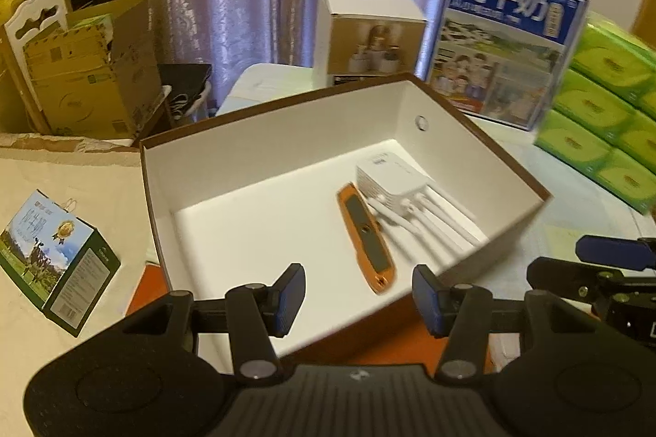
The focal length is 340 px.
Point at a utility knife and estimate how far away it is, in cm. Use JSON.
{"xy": [366, 239], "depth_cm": 36.3}
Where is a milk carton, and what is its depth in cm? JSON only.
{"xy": [505, 39], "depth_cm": 47.0}
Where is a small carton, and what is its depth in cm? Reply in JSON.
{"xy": [372, 34], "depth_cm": 41.2}
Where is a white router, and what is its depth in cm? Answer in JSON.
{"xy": [395, 186], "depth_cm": 38.3}
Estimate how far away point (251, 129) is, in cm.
35.8
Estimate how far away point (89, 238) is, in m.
0.48
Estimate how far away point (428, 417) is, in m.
0.05
